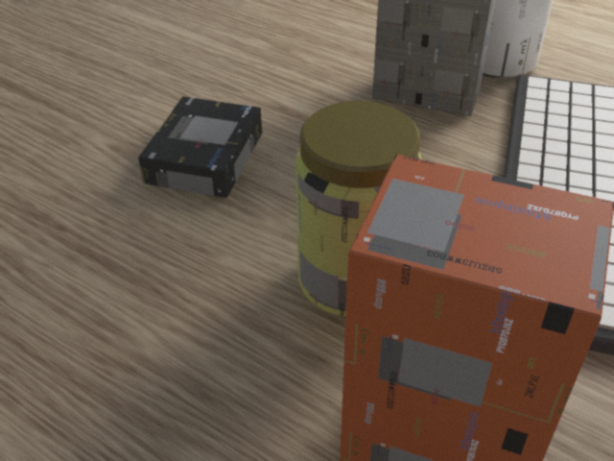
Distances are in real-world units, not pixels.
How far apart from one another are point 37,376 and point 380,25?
0.383 metres

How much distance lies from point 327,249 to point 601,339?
17.5 cm

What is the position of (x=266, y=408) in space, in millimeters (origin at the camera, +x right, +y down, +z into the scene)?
(-24, 103, 416)

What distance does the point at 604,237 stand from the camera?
0.909ft

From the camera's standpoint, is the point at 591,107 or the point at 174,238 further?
the point at 591,107

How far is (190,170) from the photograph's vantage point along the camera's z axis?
54.5 cm

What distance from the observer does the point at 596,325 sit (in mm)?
252

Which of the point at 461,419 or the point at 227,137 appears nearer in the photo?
the point at 461,419

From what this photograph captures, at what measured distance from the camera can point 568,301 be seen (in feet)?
0.832

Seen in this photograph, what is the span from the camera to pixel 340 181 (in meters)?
0.389

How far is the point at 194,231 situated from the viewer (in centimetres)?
52.7

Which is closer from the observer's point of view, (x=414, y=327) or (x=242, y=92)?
(x=414, y=327)

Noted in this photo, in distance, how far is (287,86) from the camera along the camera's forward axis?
2.204 feet

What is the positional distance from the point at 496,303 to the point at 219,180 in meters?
0.318

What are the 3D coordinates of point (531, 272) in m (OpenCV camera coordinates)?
(0.083, 0.015, 0.264)

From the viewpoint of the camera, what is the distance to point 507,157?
570 millimetres

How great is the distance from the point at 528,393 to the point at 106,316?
11.18 inches
